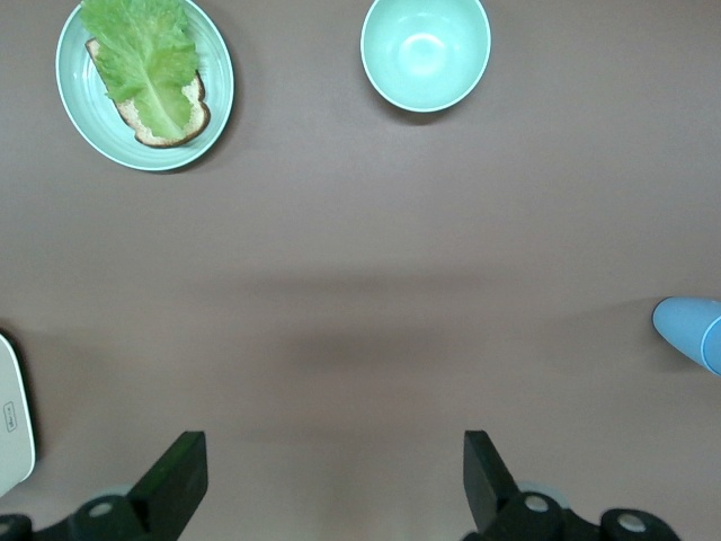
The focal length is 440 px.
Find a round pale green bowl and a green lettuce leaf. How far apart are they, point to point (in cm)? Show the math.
Round pale green bowl: at (424, 47), depth ≈ 49.0 cm
Green lettuce leaf: at (147, 61), depth ≈ 47.0 cm
Offset in the image plane ≈ 30.5 cm
Depth offset = 49.0 - 47.0 = 2.0 cm
Straight-line distance = √(offset in the image plane² + depth offset²) = √(30.5² + 2.0²) = 30.6 cm
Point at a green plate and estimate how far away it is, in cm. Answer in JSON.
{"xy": [91, 109], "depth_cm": 50.4}
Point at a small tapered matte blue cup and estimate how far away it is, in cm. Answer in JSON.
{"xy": [687, 320], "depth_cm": 49.7}
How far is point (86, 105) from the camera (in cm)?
50.2
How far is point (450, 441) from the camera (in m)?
0.602
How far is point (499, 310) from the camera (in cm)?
56.2
